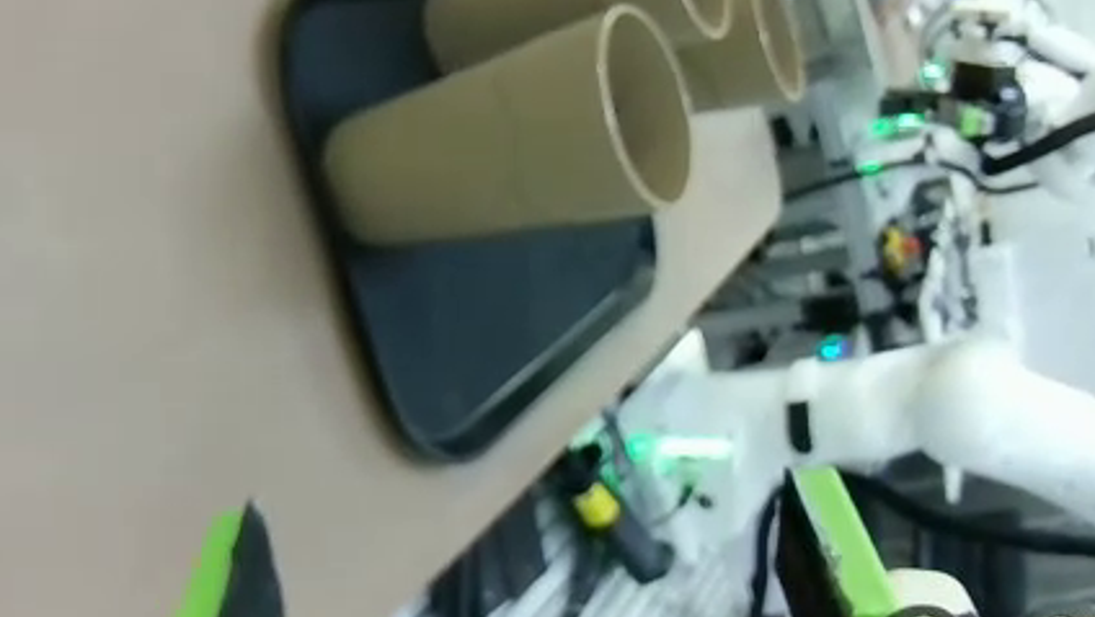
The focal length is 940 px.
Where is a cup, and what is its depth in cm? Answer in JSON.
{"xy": [561, 130], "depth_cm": 35.8}
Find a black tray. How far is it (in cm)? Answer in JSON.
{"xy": [468, 329], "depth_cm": 51.6}
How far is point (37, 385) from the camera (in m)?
0.307
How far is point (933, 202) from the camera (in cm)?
245.3
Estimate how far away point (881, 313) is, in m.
2.296
